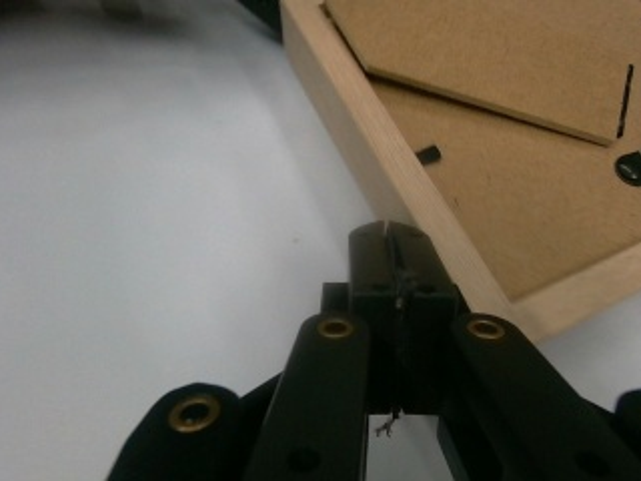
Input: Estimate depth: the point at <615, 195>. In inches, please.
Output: The depth is 4.2 inches.
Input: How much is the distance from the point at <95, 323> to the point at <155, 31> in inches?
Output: Close to 4.6 inches.
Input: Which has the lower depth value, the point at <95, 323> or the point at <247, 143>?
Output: The point at <95, 323> is nearer.
